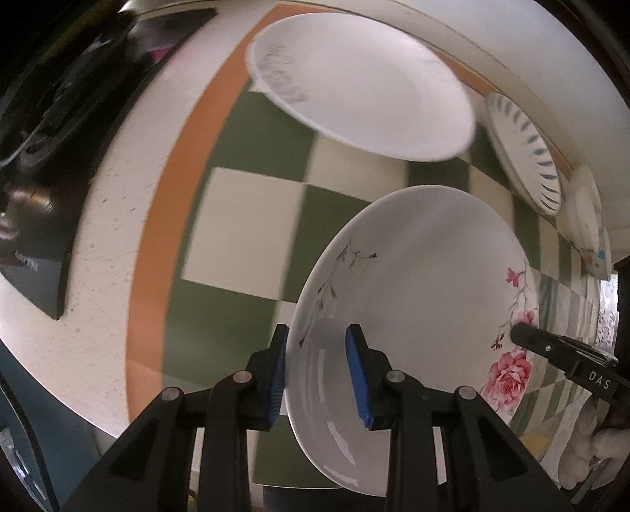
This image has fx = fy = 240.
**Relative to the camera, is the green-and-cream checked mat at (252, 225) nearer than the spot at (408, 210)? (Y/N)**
N

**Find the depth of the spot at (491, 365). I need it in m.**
0.151 m

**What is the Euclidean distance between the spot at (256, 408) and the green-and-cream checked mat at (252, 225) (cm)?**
12.8 cm

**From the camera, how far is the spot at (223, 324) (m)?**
0.155 m

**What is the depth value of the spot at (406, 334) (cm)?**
15.2 cm

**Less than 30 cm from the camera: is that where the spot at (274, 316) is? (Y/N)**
Y

